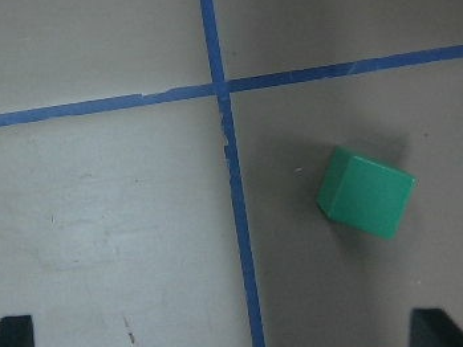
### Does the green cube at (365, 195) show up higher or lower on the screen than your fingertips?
higher

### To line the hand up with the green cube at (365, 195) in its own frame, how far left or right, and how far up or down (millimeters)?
129 right; 38 down

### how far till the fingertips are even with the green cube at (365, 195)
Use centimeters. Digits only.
28.1

